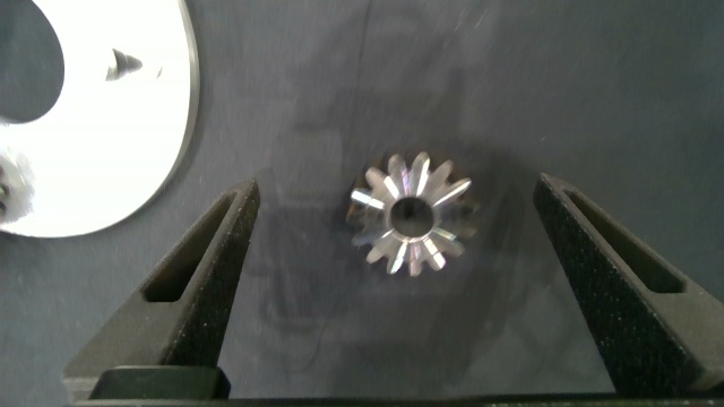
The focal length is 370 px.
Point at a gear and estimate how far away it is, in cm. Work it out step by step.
Pixel: (411, 219)
Edge pixels: (402, 265), (414, 159)
Apparent size = sqrt((414 - 402)^2 + (265 - 159)^2) = 107 px
True size ≈ 3.6 cm
Depth = focal length * true size / apparent size = 370 * 3.6 / 107 = 12.4 cm
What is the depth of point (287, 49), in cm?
12.9
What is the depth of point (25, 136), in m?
0.137
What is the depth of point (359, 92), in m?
0.132
